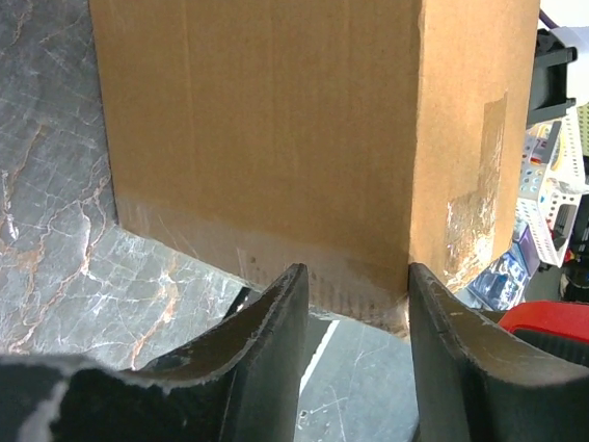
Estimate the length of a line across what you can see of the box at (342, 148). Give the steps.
Real size: about 21.0 cm
Edge pixels: (109, 148), (520, 148)
Size in pixels = 520 - 109 = 411 px
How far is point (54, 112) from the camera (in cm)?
22.2
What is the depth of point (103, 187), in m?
0.247
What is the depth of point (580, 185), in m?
0.838
